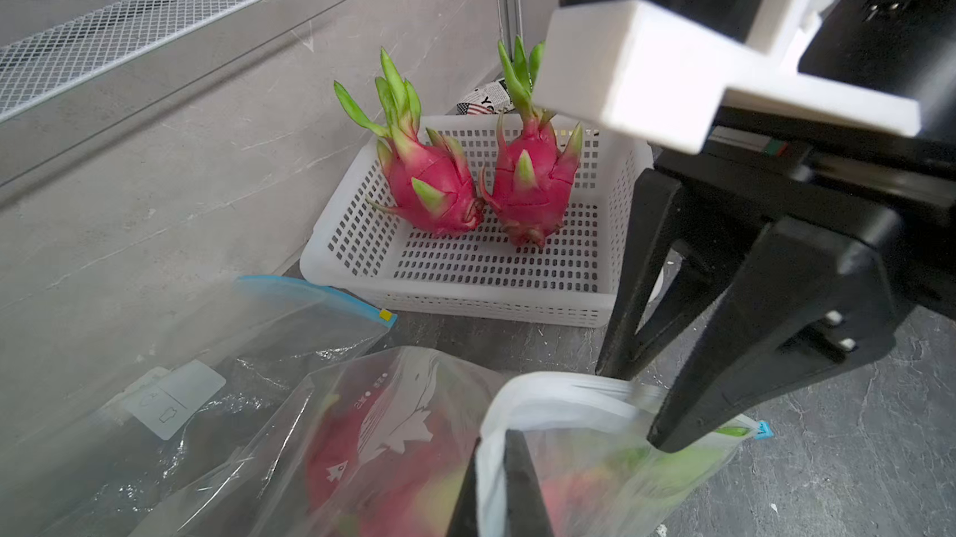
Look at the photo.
Operator: Bucketing x into two bins where bin 0 is the left half, which does the part of the bag at [53, 504] fall in, column 1 or column 0?
Robot: column 0
Operator: In a top-bottom mirrored copy of this photo, which side shows the bag at [53, 504], left or right?
Robot: left
